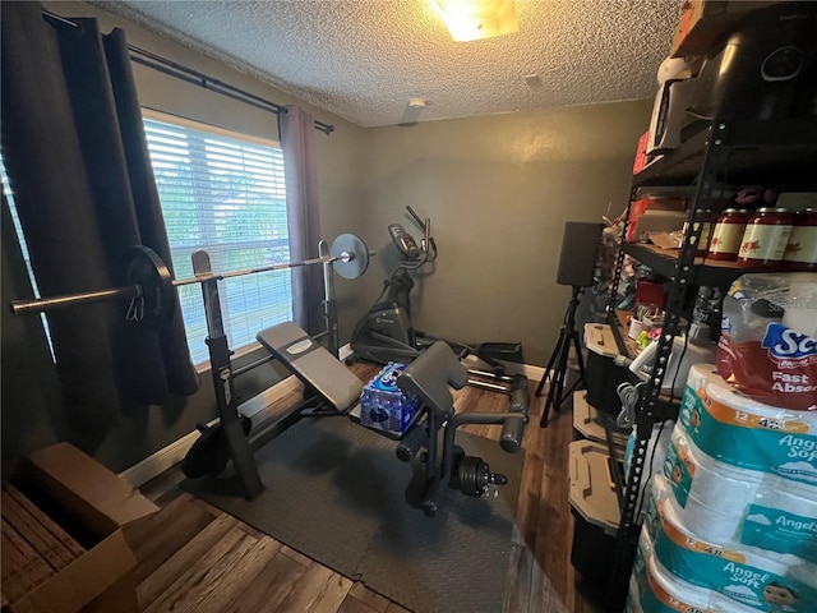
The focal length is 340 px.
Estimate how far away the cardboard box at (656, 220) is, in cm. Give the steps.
Endpoints: (625, 225), (686, 208)
Real size ~ 28.3 cm
Apparent size = sqrt((686 - 625)**2 + (225 - 208)**2) = 63 px
Depth = focal length * real size / apparent size = 340 * 28.3 / 63 = 152.7 cm
